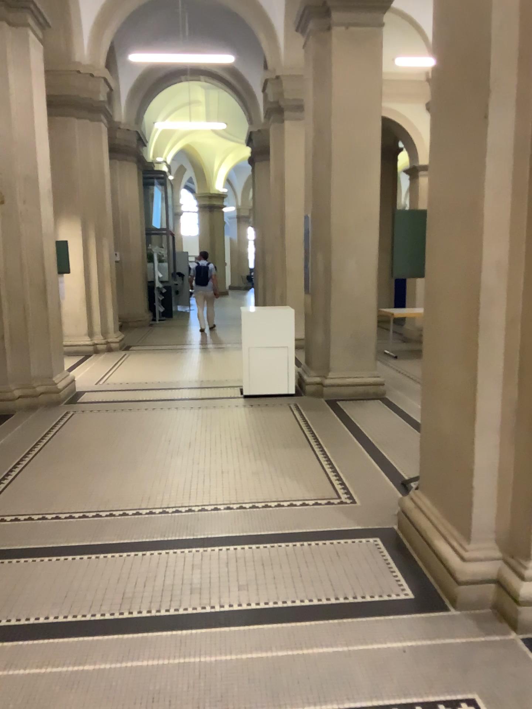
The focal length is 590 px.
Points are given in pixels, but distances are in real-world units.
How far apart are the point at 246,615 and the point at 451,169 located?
7.25 ft

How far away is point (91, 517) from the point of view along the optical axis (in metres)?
3.52

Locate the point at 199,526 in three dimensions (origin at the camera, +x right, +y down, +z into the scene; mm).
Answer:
(-379, 1041, 3396)

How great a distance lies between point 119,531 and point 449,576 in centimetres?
180

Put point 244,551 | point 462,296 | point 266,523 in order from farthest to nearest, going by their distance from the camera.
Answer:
point 266,523
point 244,551
point 462,296

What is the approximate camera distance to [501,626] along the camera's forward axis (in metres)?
2.43

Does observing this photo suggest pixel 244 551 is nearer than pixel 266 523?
Yes

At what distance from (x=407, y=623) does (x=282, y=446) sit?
240 cm

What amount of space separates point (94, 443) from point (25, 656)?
8.77 feet

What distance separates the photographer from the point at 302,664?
221 cm

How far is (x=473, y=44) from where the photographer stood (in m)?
2.55

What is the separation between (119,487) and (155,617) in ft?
5.12

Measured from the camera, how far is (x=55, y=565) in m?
2.98

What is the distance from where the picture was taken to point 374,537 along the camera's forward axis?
3.24 m

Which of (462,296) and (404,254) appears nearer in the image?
(462,296)

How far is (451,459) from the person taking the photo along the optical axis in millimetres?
2834

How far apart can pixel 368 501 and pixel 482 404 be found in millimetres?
1449

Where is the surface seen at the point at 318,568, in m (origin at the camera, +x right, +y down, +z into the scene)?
(0.27, 1.10, 2.92)

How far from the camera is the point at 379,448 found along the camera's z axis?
4652 mm

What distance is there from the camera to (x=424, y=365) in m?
3.08

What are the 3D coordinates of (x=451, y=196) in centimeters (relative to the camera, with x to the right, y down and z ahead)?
(88, -70, 275)

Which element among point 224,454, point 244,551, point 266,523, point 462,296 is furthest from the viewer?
point 224,454

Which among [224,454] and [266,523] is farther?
[224,454]
